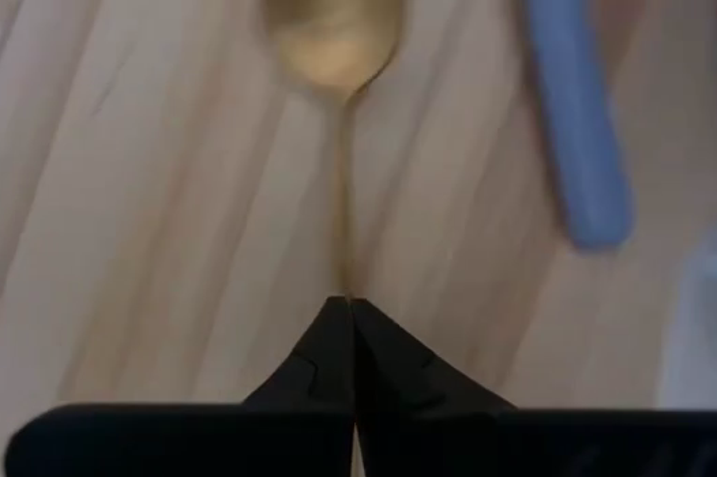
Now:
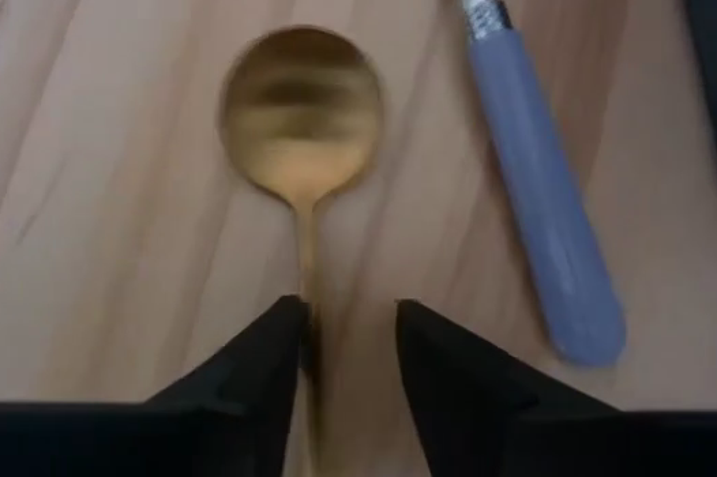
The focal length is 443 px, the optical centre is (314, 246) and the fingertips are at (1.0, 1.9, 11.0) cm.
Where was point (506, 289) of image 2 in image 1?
[530, 184]
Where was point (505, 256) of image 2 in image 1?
[531, 150]
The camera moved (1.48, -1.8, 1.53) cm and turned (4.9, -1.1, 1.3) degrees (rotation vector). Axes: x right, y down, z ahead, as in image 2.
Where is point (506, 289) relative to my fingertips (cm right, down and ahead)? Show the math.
In image 1: (530, 184)
Lens distortion: small
Without the rotation = (530, 184) rotated by (-4.9, 1.1, -1.3) degrees = (538, 217)
Disparity in y = 217 - 289 = -72 px
Pixels from centre = 217 - 246 = -29 px
Depth = (focal length * move down - pixels from centre * move ahead) / disparity = (443 * (-1.8) - (-29) * 1.53) / (-72) = (-797.4 - (-44.37)) / (-72) = -753.03 / (-72) = 10.5 cm
Right of the camera = (x - centre x) * depth / focal length = (506 - 314) * 10.5 / 443 = 4.6 cm
Down from the camera = (y - centre y) * depth / focal length = (289 - 246) * 10.5 / 443 = 1.0 cm
Offset = (right, down, depth) - fingertips = (4.6, 1.0, 10.5) - (1.0, 1.9, 11.0) = (3.6, -0.9, -0.5) cm
Is that point where the fingertips would close? maybe
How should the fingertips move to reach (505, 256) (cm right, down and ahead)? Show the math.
In image 1: (531, 150)
Lens distortion: small
Without the rotation = (531, 150) rotated by (-4.9, 1.1, -1.3) degrees = (536, 183)
Disparity in y = 183 - 256 = -73 px
Pixels from centre = 183 - 246 = -63 px
Depth = (focal length * move down - pixels from centre * move ahead) / disparity = (443 * (-1.8) - (-63) * 1.53) / (-73) = (-797.4 - (-96.39)) / (-73) = -701.01 / (-73) = 9.6 cm
Right of the camera = (x - centre x) * depth / focal length = (505 - 314) * 9.6 / 443 = 4.1 cm
Down from the camera = (y - centre y) * depth / focal length = (256 - 246) * 9.6 / 443 = 0.2 cm
Offset = (right, down, depth) - fingertips = (4.1, 0.2, 9.6) - (1.0, 1.9, 11.0) = (3.1, -1.7, -1.4) cm
Is that point where the fingertips would close? no
